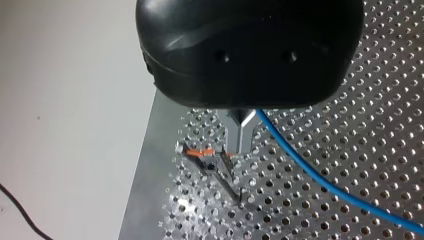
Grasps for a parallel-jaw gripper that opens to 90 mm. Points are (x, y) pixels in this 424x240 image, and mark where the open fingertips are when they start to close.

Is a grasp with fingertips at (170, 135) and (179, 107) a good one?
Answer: No

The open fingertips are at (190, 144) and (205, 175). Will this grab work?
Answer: Yes

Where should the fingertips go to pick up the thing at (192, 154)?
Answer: [[177, 172], [221, 140]]

